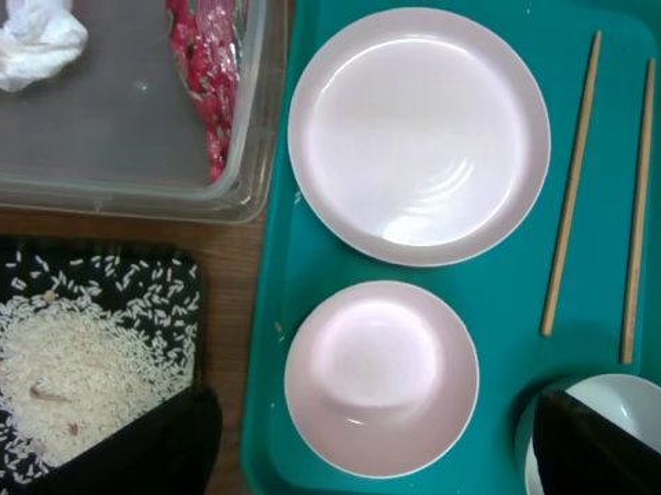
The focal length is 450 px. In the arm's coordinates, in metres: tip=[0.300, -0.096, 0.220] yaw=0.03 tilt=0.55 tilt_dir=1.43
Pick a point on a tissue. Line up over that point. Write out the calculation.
Tissue: at (14, 40)
Going straight down, the gripper lands at: (345, 323)
Gap right in the picture ≈ -0.211 m
Gap up in the picture ≈ 0.175 m
Picture right, in the arm's axes = (cos(yaw), sin(yaw)) = (cos(0.03), sin(0.03)) = (1.000, 0.030)
Picture up, in the arm's axes = (-sin(yaw), cos(yaw)) = (-0.030, 1.000)
Move = gap right · picture right + gap up · picture up = -0.211 · (1.000, 0.030) + 0.175 · (-0.030, 1.000) = (-0.216, 0.169) m
Target = tip + move = (0.300, -0.096) + (-0.216, 0.169) = (0.084, 0.073) m
Distance to move = √((-0.216)² + 0.169²) = 0.274 m
Lined up before the move (within 0.02 m)? 0.274 ≥ 0.02, so no
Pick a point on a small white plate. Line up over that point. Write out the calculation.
Small white plate: at (379, 378)
Going straight down, the gripper lands at: (345, 323)
Gap right in the picture ≈ 0.025 m
Gap up in the picture ≈ -0.040 m
Picture right, in the arm's axes = (cos(yaw), sin(yaw)) = (cos(0.03), sin(0.03)) = (1.000, 0.030)
Picture up, in the arm's axes = (-sin(yaw), cos(yaw)) = (-0.030, 1.000)
Move = gap right · picture right + gap up · picture up = 0.025 · (1.000, 0.030) + (-0.040) · (-0.030, 1.000) = (0.026, -0.039) m
Target = tip + move = (0.300, -0.096) + (0.026, -0.039) = (0.326, -0.135) m
Distance to move = √(0.026² + (-0.039)²) = 0.047 m
Lined up before the move (within 0.02 m)? 0.047 ≥ 0.02, so no
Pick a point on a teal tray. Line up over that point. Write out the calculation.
Teal tray: at (282, 275)
Going straight down, the gripper lands at: (345, 323)
Gap right in the picture ≈ -0.045 m
Gap up in the picture ≈ 0.032 m
Picture right, in the arm's axes = (cos(yaw), sin(yaw)) = (cos(0.03), sin(0.03)) = (1.000, 0.030)
Picture up, in the arm's axes = (-sin(yaw), cos(yaw)) = (-0.030, 1.000)
Move = gap right · picture right + gap up · picture up = -0.045 · (1.000, 0.030) + 0.032 · (-0.030, 1.000) = (-0.046, 0.031) m
Target = tip + move = (0.300, -0.096) + (-0.046, 0.031) = (0.254, -0.065) m
Distance to move = √((-0.046)² + 0.031²) = 0.055 m
Lined up before the move (within 0.02 m)? 0.055 ≥ 0.02, so no
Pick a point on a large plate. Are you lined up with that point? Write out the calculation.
Large plate: at (417, 134)
Going straight down, the gripper lands at: (345, 323)
Gap right in the picture ≈ 0.050 m
Gap up in the picture ≈ 0.139 m
Picture right, in the arm's axes = (cos(yaw), sin(yaw)) = (cos(0.03), sin(0.03)) = (1.000, 0.030)
Picture up, in the arm's axes = (-sin(yaw), cos(yaw)) = (-0.030, 1.000)
Move = gap right · picture right + gap up · picture up = 0.050 · (1.000, 0.030) + 0.139 · (-0.030, 1.000) = (0.046, 0.141) m
Target = tip + move = (0.300, -0.096) + (0.046, 0.141) = (0.346, 0.045) m
Distance to move = √(0.046² + 0.141²) = 0.148 m
Lined up (within 0.02 m)? 0.148 ≥ 0.02, so no
